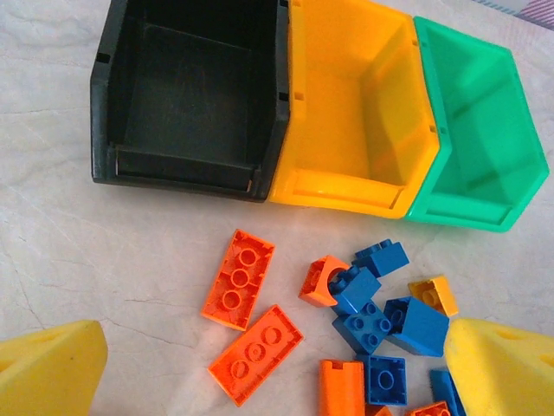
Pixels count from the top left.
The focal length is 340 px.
Because of the black container at pixel [189, 80], which side of the frame is the risky lane, left or right?
A) left B) right
Answer:
A) left
Pushing it toward the image centre, which direction does the black container at pixel [189, 80] go: right or left?
A) left B) right
Answer:
B) right
